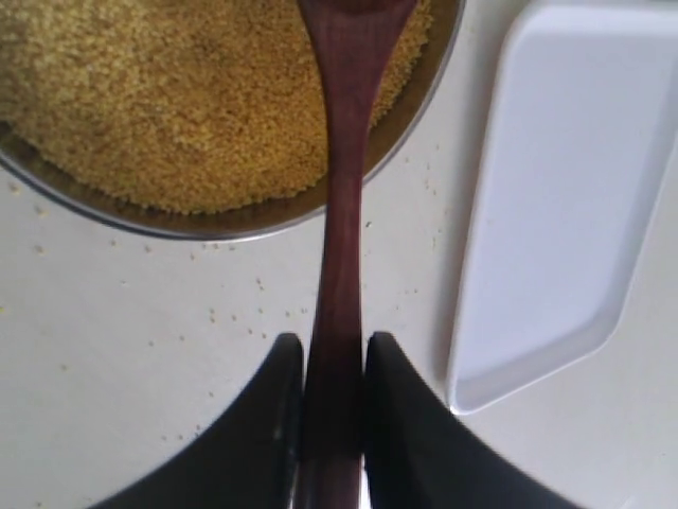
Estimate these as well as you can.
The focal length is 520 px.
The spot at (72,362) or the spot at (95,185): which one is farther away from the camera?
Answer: spot at (72,362)
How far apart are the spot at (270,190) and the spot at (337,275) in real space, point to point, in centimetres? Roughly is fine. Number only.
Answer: 6
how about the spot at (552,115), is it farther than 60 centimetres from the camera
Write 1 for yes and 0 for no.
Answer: 0
